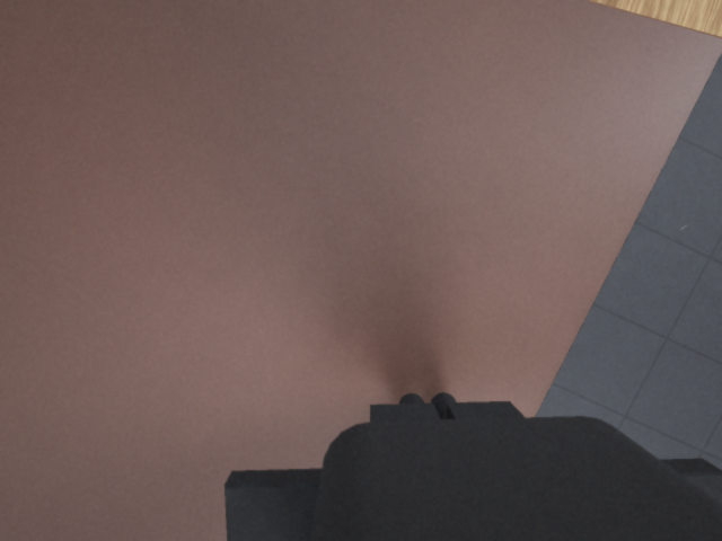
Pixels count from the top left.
**Question:** How does the arm need to move the fingertips, in the gripper frame, to reach point [15, 299] in cm?
**Answer:** Left: 15.2 cm, up: 4.0 cm, forward: 0.5 cm.

**Question:** Is point [42, 459] positioned to the left or right of the gripper in this frame?
**Answer:** Left.

**Question:** Left of the end effector or right of it, where's point [72, 419]?
**Answer:** Left.

**Question:** Find the distance between point [42, 459] and the camera. Report lengths in cm.
**Answer:** About 14.4 cm.

**Question:** Point [72, 419] — how far ahead of the fingertips along the approach axis in cm?
**Answer:** About 0.5 cm.

